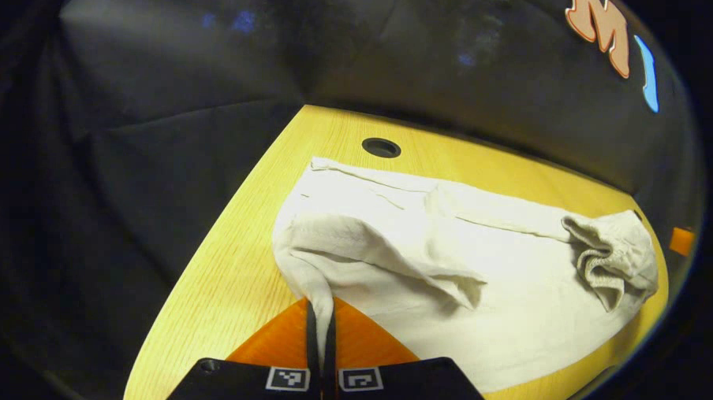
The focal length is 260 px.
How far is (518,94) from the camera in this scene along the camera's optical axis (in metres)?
0.331

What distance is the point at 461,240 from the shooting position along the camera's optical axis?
0.205m

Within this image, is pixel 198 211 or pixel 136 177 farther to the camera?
pixel 198 211

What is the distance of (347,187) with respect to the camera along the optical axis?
23.9cm

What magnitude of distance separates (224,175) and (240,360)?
0.402 m

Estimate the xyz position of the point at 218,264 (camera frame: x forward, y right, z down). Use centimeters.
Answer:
(14.6, -9.1, 5.1)

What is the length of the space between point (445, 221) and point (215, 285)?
0.193 metres

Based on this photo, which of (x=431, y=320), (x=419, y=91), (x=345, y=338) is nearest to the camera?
(x=345, y=338)

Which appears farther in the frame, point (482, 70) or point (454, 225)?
point (482, 70)

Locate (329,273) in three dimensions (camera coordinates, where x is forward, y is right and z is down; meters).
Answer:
(0.156, -0.017, 0.054)

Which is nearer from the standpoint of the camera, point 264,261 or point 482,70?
point 264,261

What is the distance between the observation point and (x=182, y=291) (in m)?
0.121

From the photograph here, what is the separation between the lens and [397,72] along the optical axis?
1.097 ft

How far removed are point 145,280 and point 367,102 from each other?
0.633m

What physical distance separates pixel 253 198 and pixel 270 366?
0.171 m

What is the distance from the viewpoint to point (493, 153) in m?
0.393

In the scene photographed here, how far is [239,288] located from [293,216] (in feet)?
0.259

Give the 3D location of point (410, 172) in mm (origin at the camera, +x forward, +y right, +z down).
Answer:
(296, 65, -36)

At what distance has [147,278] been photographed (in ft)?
1.317

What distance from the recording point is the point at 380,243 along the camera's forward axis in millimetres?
172

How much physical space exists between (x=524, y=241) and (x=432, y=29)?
1.089 ft

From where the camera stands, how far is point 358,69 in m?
0.336

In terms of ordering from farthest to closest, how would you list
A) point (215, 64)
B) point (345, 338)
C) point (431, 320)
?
point (215, 64) → point (431, 320) → point (345, 338)
